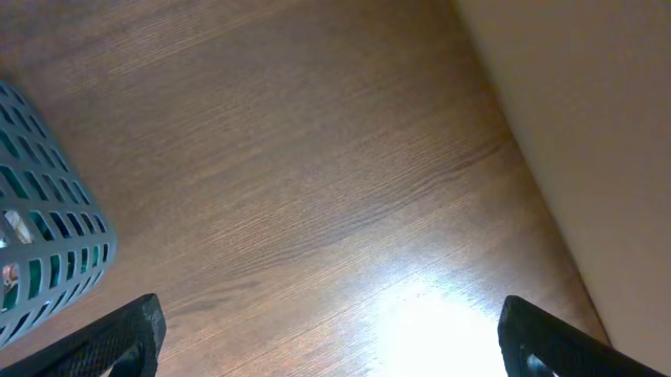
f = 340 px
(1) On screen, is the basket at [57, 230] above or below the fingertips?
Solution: above
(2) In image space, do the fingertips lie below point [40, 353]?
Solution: no
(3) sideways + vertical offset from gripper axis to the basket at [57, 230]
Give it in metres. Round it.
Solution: 0.20 m left, 0.06 m down
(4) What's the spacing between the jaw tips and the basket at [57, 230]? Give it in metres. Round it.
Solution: 0.25 m
